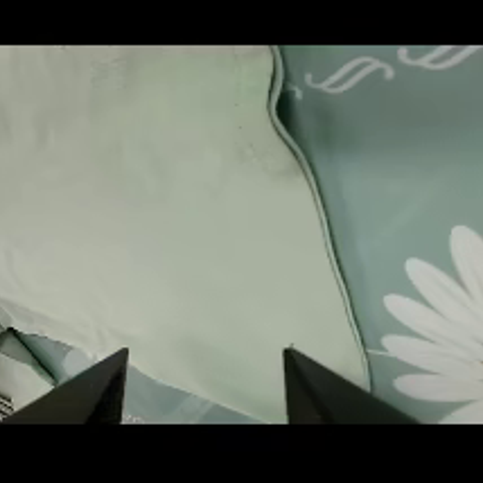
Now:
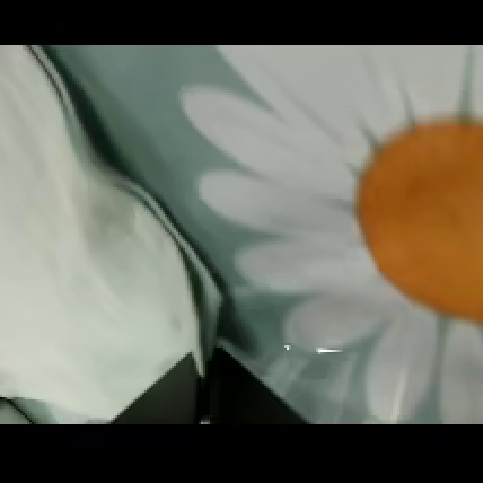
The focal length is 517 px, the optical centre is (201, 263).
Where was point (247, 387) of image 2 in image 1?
on the gripper
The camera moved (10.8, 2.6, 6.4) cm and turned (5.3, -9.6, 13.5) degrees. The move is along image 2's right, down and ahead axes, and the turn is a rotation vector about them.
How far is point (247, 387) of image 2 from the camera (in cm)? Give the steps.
Same point in image 1: it moves with the camera, so can't triangulate
Depth by eye ≈ 15.4 cm
